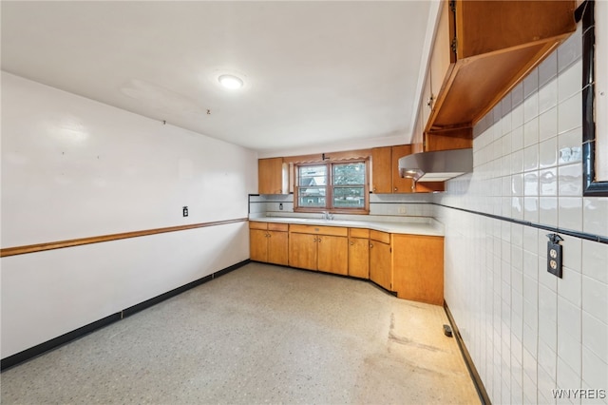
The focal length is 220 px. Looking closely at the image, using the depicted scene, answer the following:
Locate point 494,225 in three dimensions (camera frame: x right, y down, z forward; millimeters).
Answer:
(1077, 132, 1239)

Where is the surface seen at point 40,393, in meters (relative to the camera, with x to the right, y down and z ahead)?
(-1.73, 1.25, 1.44)

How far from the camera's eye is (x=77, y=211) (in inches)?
78.8

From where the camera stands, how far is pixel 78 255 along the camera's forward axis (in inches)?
79.0

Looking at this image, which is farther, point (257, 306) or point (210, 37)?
point (257, 306)

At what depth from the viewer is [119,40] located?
1320 millimetres

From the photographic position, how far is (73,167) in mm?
1976

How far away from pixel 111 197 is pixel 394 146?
3.57 meters

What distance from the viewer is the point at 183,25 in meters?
1.21

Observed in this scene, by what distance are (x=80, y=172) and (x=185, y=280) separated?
1702 mm

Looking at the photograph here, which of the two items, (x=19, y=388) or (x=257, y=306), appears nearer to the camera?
(x=19, y=388)

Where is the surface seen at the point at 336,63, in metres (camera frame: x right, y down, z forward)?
(0.23, -0.98, 1.54)

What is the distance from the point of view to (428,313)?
2.35 metres

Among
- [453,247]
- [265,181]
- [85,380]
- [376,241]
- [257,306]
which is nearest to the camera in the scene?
[85,380]

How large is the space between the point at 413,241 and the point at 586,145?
2.12m

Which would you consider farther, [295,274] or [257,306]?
[295,274]

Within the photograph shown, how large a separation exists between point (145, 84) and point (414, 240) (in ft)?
10.1

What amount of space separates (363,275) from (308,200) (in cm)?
172

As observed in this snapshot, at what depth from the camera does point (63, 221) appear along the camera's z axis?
6.29 ft

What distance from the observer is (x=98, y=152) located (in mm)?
2133

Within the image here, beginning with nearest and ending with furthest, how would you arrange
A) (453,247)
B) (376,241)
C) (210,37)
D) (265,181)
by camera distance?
(210,37) → (453,247) → (376,241) → (265,181)

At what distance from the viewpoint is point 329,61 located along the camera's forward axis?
1.52 m

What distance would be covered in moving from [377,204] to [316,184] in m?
1.17
